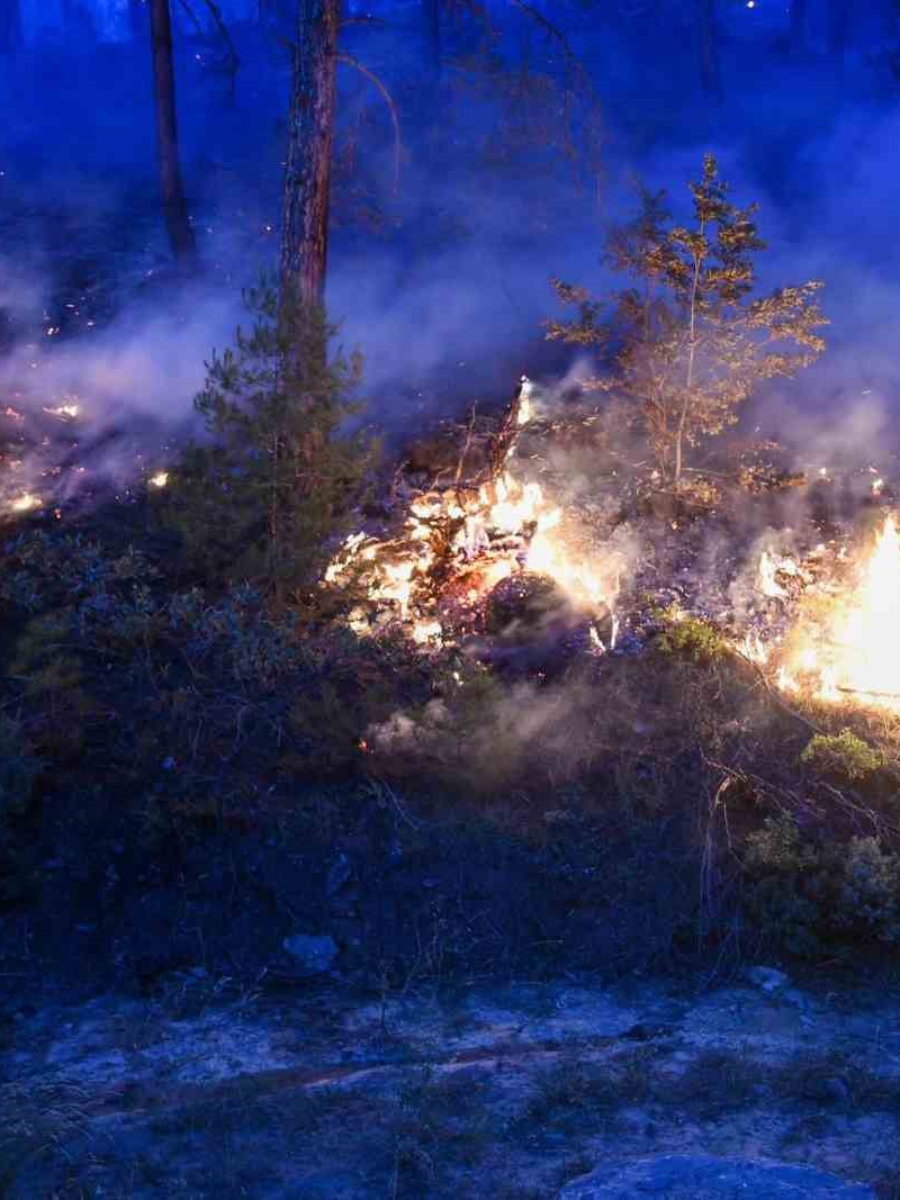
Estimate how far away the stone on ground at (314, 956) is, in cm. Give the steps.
Edges: (283, 950), (339, 950)
Real size: about 25.9 cm
Size in pixels = 339 - 283 = 56 px
Focal length: about 1050 px
Depth = focal length * real size / size in pixels = 1050 * 25.9 / 56 = 485.6 cm
